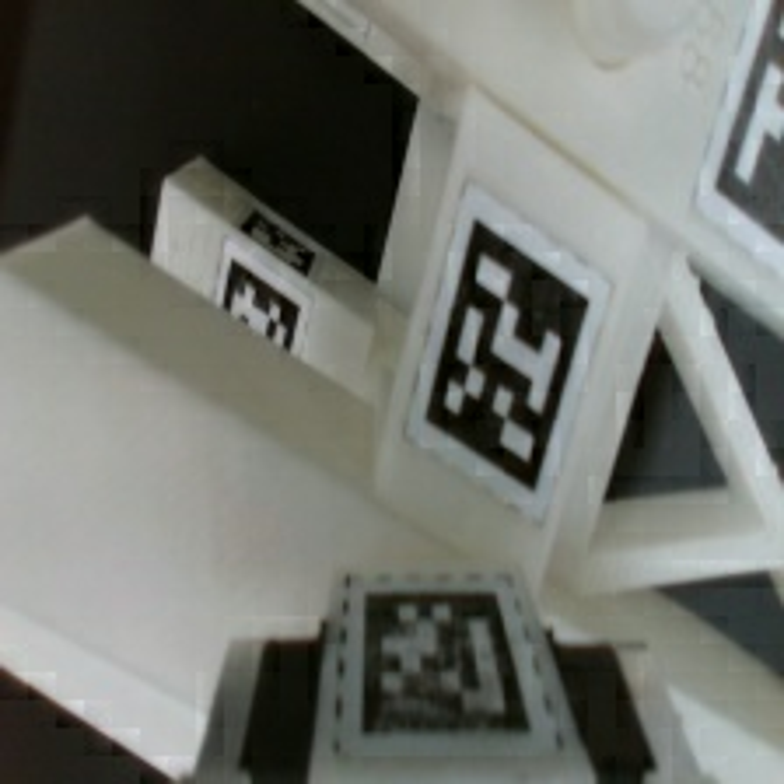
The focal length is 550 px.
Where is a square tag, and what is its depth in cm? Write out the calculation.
Position in the image: (516, 320)
Edges: (432, 331), (583, 374)
Apparent span = √((583 − 432)² + (374 − 331)²) = 157 px
Physical span ≈ 2.5 cm
Depth = focal length × physical span / apparent span = 550 × 2.5 / 157 = 8.8 cm
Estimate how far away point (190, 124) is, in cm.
17.7
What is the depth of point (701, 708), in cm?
10.0
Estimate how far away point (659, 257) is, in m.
0.094
